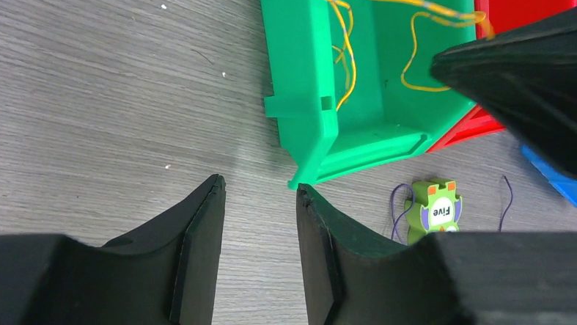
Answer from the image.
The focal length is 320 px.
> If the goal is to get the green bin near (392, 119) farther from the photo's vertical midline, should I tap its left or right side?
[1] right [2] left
[2]
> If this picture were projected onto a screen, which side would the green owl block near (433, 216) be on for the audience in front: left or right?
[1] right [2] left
[1]
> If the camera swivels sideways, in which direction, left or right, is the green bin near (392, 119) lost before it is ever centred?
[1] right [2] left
[2]
